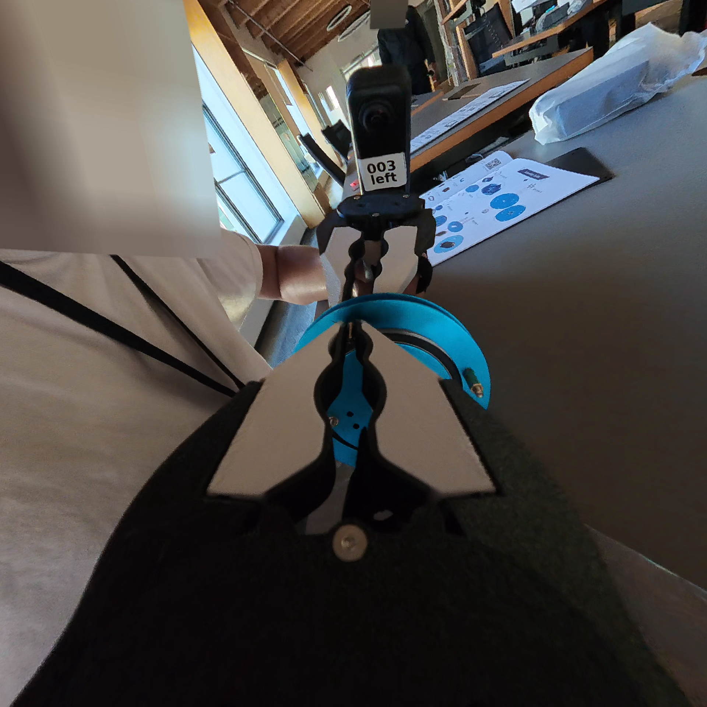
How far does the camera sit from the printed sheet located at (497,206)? 0.406 metres
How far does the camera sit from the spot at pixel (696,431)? 0.142 metres
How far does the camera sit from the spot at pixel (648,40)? 0.379 metres
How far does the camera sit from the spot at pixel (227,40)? 3.779 metres
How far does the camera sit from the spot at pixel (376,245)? 0.252 metres
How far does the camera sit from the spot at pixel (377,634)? 0.042 metres
